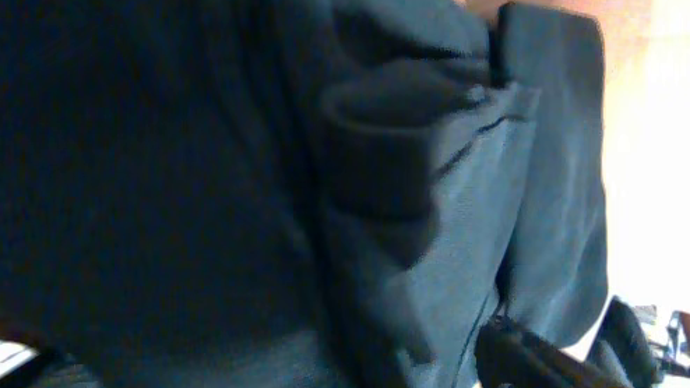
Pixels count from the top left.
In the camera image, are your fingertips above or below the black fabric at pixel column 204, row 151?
The fingertips appear below the black fabric at pixel column 204, row 151 in the camera image.
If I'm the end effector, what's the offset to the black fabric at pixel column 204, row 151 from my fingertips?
Expressed in the hand's own frame, the displacement to the black fabric at pixel column 204, row 151 is 22 mm left, 28 mm up and 36 mm forward.
